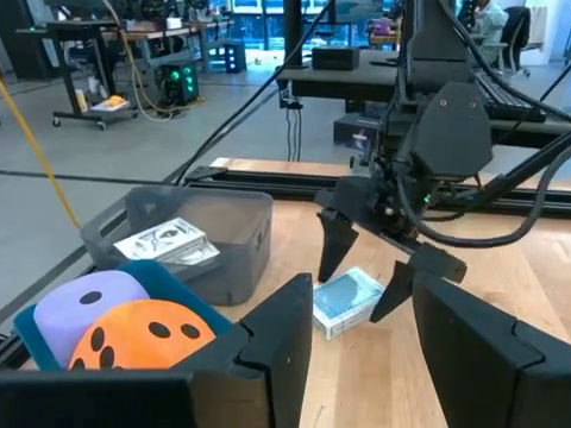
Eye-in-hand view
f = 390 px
which farther the surface at column 509, row 220 or the surface at column 263, row 32 = surface at column 263, row 32
the surface at column 290, row 287 z distance from camera (feet) = 0.3
the surface at column 255, row 69 camera distance (feet) = 18.6
range to the surface at column 79, row 289 (feet) = 1.2
